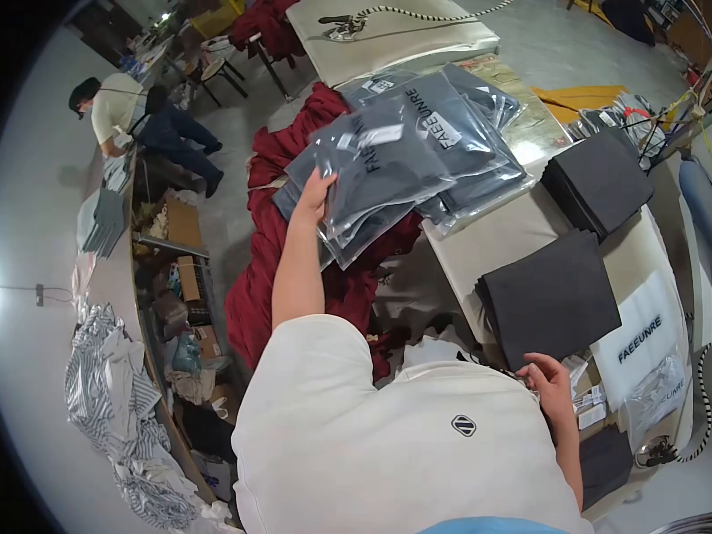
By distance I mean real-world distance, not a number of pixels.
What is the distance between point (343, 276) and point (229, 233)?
1.503 metres

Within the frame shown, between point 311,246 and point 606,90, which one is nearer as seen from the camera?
point 311,246

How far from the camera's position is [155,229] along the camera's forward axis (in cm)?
168.7

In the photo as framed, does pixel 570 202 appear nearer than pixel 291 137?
Yes

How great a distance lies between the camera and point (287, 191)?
878 mm

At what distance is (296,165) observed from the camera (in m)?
0.783

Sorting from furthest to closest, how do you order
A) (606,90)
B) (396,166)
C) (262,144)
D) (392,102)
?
(606,90)
(262,144)
(392,102)
(396,166)

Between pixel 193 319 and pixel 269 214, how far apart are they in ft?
3.821

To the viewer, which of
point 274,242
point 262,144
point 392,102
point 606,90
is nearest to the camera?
point 392,102

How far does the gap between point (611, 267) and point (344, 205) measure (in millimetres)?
796

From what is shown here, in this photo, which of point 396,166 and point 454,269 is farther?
point 454,269

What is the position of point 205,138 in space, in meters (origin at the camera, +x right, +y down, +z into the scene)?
(-1.340, -1.086, 1.933)

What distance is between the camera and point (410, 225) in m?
0.771

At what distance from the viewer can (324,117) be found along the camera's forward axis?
85.4 centimetres

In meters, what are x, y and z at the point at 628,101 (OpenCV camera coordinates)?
(1.572, -1.060, 0.783)

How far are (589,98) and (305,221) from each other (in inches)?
90.85

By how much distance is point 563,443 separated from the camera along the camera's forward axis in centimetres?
29.7

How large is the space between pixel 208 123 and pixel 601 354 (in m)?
2.701

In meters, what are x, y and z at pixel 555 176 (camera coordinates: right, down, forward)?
(0.523, -0.252, 0.566)

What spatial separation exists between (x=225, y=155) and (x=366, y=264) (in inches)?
72.55

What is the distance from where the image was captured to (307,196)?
0.579 meters

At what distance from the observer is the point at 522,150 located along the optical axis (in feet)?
2.431

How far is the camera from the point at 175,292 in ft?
5.254
